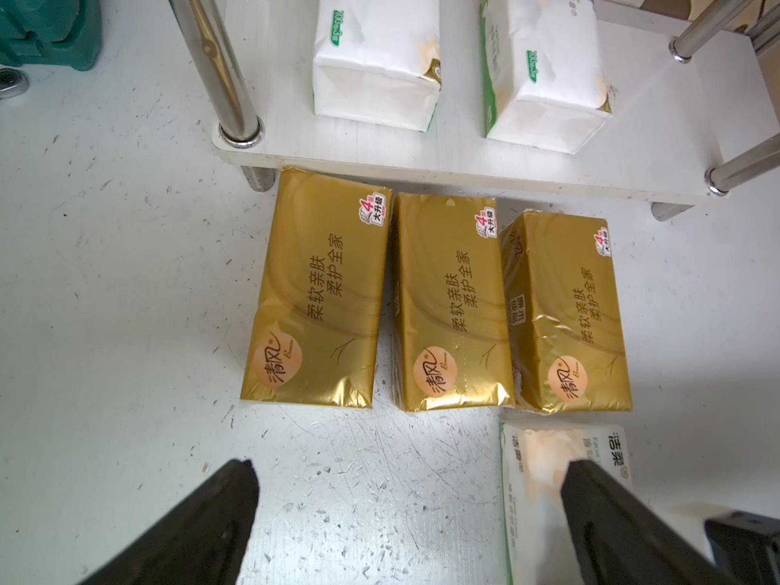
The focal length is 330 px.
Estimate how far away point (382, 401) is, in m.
0.28
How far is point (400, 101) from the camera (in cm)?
24.2
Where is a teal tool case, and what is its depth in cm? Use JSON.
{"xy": [40, 41], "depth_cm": 26.4}
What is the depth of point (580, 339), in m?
0.25
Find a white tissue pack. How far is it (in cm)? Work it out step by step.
Location: (375, 62)
Endpoints: (313, 65), (439, 65)
Size in the image = 439 - 313 = 126 px
True size ≈ 8.5 cm
Distance = focal length × true size / size in the image = 330 × 8.5 / 126 = 22.3 cm
